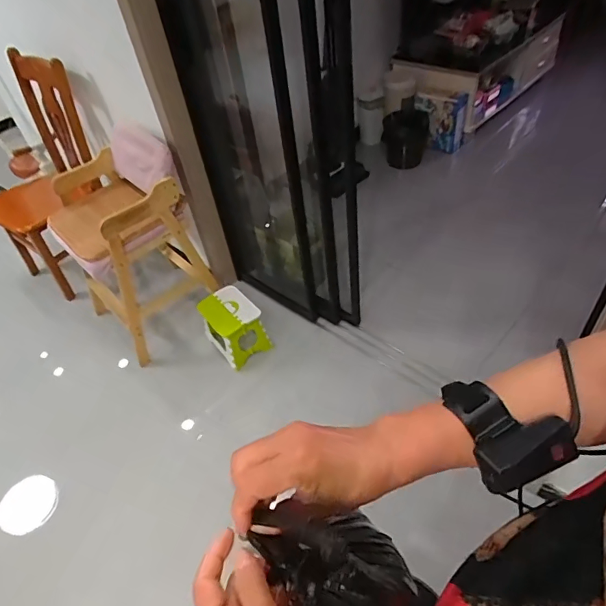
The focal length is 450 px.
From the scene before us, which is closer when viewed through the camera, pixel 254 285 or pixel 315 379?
pixel 315 379

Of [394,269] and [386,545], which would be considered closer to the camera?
[386,545]

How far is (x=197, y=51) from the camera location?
1.48m

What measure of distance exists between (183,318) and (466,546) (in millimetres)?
1461

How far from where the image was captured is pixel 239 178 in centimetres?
194.8

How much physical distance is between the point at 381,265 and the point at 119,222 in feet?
3.71

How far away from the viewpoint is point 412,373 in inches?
67.35

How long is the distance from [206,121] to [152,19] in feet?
1.18

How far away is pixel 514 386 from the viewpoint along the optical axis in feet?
1.22

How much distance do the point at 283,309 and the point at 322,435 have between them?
1591 mm

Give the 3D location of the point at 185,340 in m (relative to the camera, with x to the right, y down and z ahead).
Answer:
(-0.563, 0.178, 2.170)

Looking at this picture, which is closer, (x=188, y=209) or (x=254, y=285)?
(x=188, y=209)

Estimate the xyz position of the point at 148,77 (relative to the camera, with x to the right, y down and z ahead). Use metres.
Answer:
(-0.502, -0.735, 1.478)

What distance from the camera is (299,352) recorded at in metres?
1.83

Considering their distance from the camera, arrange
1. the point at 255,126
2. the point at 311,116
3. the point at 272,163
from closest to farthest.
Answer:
the point at 311,116 < the point at 255,126 < the point at 272,163

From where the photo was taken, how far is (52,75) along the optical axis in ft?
5.95

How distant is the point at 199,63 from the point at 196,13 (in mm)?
141

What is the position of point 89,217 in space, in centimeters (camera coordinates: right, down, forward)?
(-83.2, -33.5, 176.6)

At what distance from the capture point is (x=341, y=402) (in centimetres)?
153.7

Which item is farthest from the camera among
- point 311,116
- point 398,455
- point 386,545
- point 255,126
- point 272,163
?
point 272,163

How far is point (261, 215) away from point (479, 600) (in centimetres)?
189.7

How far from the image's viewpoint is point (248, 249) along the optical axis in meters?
2.15

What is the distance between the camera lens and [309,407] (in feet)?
5.01
